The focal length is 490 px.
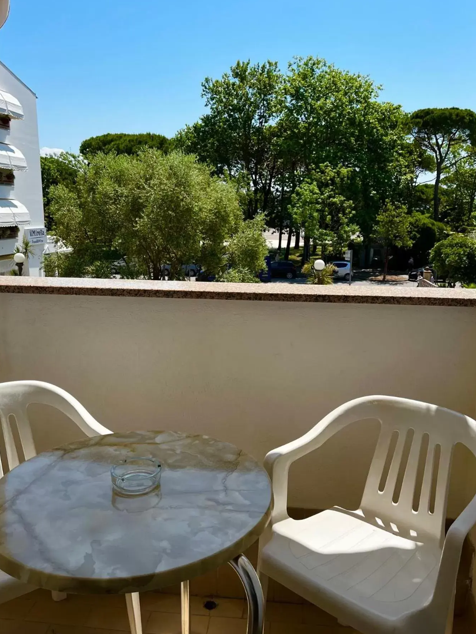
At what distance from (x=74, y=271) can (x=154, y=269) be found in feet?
12.2

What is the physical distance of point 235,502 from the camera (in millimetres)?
897

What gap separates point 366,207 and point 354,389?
27665 mm

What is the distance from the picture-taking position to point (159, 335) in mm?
1681

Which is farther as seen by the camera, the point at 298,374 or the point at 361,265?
the point at 361,265

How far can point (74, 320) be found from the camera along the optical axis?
1700mm

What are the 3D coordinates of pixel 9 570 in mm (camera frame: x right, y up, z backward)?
(-339, -376, -734)

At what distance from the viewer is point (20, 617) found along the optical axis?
151 cm

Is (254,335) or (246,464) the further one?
(254,335)

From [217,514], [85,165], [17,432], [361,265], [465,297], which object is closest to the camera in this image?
[217,514]

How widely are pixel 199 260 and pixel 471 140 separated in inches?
568

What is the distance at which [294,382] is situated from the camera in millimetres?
1660

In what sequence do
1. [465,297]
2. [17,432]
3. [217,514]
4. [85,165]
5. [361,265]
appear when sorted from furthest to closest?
[361,265]
[85,165]
[17,432]
[465,297]
[217,514]

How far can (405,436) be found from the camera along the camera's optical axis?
1.33m

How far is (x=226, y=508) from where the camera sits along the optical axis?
0.88 meters

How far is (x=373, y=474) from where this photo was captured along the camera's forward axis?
1.39 metres

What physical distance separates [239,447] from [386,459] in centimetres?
50

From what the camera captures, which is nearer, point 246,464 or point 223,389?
point 246,464

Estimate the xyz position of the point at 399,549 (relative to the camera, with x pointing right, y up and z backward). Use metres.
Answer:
(0.40, -0.57, -1.20)

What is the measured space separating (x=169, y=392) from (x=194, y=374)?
111 millimetres

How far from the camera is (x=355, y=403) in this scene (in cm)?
135

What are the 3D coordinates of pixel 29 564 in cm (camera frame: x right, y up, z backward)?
(-30, -36, -72)

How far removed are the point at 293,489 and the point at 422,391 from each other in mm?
559
